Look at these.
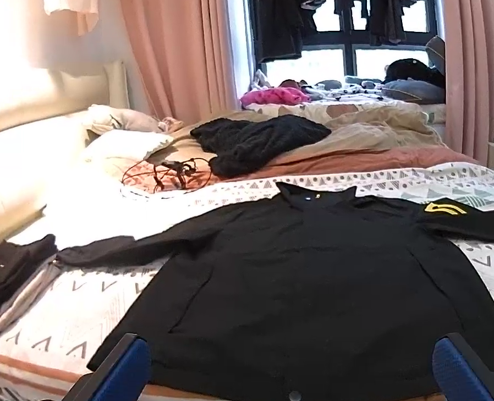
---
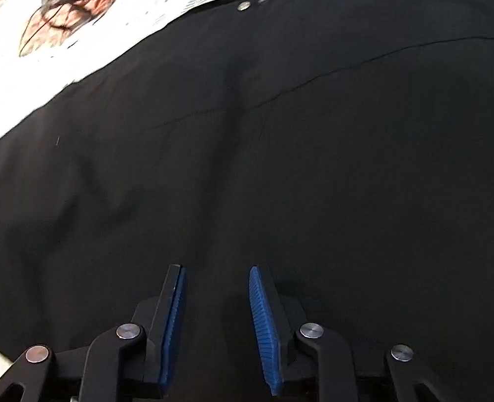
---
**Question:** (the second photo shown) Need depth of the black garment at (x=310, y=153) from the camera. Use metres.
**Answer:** about 0.18 metres

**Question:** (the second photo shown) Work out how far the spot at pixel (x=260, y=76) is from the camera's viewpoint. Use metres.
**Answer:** about 0.22 metres

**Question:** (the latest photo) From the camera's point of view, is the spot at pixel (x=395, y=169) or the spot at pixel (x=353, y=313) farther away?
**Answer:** the spot at pixel (x=395, y=169)

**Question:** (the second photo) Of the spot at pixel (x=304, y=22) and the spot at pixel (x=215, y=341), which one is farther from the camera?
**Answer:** the spot at pixel (x=304, y=22)

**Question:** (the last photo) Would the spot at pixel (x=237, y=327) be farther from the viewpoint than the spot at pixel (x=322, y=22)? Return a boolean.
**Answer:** false

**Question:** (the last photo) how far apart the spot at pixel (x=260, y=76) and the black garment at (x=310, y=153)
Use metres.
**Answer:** about 0.08 metres

